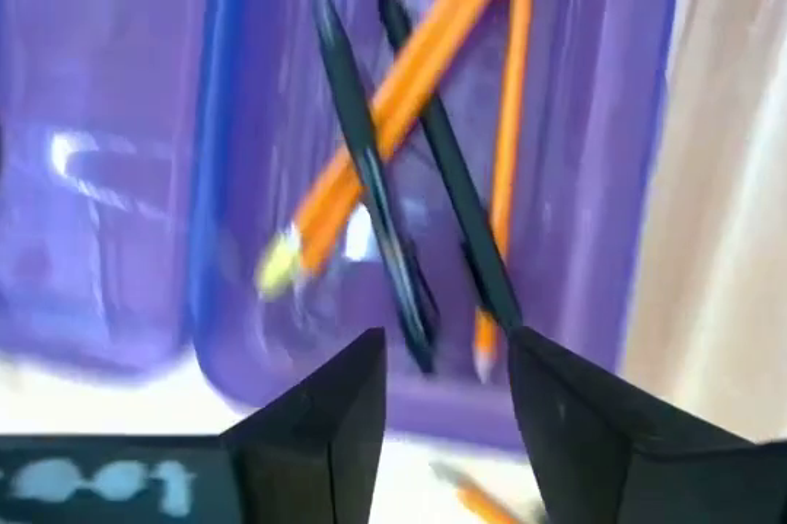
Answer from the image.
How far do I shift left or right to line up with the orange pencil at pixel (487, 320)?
It comes to 2.0 cm right.
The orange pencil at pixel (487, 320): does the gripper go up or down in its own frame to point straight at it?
It's down.
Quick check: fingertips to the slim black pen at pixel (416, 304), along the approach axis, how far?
6.6 cm from the fingertips.
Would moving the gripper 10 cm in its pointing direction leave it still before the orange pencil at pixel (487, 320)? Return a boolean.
false
